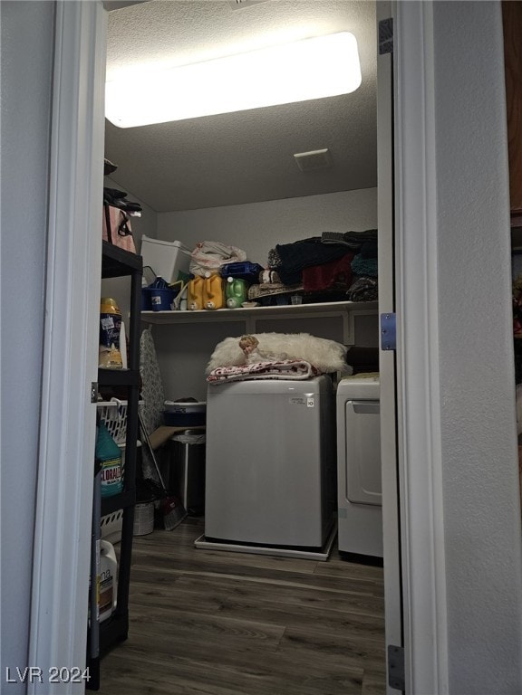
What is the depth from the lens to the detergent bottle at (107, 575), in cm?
154.9
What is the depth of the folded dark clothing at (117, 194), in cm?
164.9
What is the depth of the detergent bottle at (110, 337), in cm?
155.8
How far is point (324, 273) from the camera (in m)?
2.98
